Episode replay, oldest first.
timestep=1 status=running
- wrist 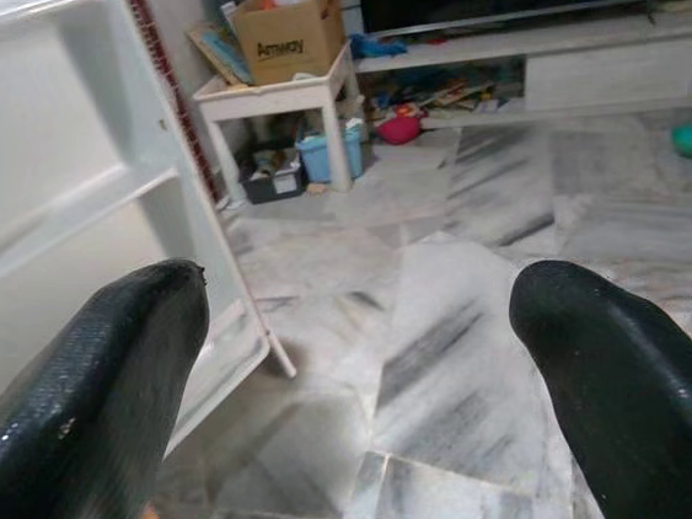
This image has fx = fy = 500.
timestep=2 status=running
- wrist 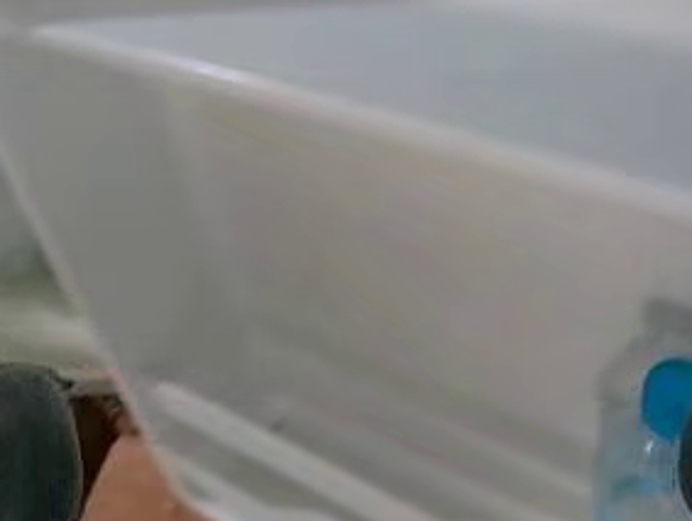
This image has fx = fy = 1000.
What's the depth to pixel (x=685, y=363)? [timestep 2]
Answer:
roughly 358 mm
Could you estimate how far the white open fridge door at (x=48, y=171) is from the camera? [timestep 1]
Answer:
roughly 533 mm
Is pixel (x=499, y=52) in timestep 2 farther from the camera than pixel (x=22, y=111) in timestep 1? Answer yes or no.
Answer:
no
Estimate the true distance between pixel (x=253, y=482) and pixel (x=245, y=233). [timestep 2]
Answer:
roughly 135 mm
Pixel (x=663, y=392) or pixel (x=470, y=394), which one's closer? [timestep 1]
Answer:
pixel (x=663, y=392)
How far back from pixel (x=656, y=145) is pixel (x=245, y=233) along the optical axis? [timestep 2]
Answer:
roughly 253 mm
